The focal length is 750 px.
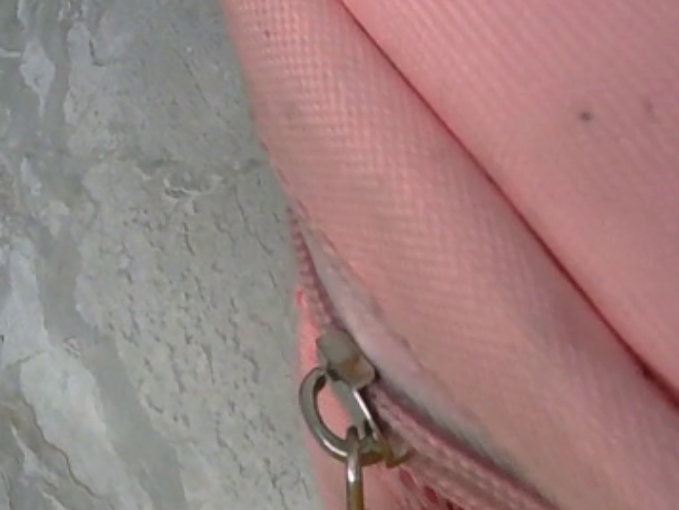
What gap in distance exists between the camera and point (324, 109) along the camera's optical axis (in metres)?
0.080

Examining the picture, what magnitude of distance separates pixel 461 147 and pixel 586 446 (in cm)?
3.0

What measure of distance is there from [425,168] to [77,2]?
0.763 ft

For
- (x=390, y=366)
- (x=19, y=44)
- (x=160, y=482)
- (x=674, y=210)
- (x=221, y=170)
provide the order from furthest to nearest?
1. (x=19, y=44)
2. (x=221, y=170)
3. (x=160, y=482)
4. (x=390, y=366)
5. (x=674, y=210)

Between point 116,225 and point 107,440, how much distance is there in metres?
0.065

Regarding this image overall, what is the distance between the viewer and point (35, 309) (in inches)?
8.92

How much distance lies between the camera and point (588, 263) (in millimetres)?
64

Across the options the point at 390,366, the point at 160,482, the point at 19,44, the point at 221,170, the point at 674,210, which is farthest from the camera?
the point at 19,44

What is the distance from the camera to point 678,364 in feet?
0.195

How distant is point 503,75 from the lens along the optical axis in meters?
0.066

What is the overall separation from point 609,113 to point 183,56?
0.656ft

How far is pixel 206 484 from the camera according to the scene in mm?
189

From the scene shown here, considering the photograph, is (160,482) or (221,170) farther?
(221,170)

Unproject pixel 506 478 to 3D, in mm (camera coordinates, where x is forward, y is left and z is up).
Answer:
(72, -17, -22)

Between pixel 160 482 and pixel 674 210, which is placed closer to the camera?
pixel 674 210

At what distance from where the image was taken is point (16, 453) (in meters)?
0.211

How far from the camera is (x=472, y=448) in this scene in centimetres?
7.6

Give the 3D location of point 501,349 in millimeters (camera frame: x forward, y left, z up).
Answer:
(66, -15, -8)

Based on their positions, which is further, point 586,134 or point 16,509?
point 16,509

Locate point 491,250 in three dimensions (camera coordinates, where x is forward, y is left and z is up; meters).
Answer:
(0.068, -0.014, 0.000)

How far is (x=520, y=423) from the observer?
0.066m

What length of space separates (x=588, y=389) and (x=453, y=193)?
0.022 metres
